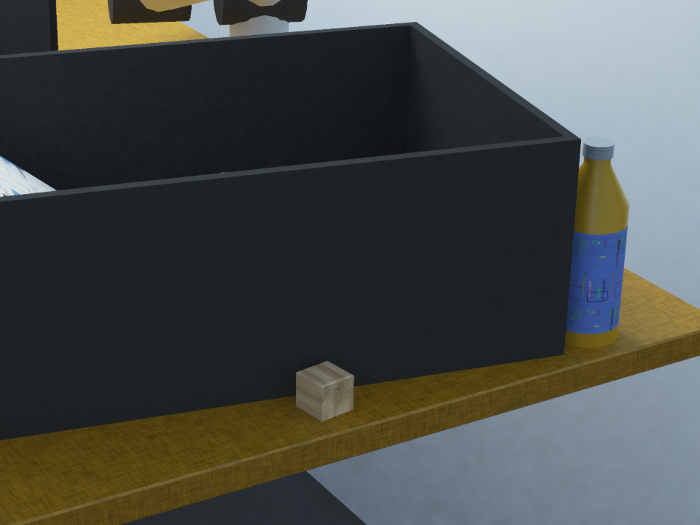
The estimated distance from the spot at pixel (140, 232) to the bottle at (597, 249) is 45 cm.
The camera is separated from the block at (324, 391) by 152 cm.
The camera depth at the bottle at (597, 249) is 164 cm.
From the viewpoint of this photo, the spot at pixel (122, 40) is 259 cm away.
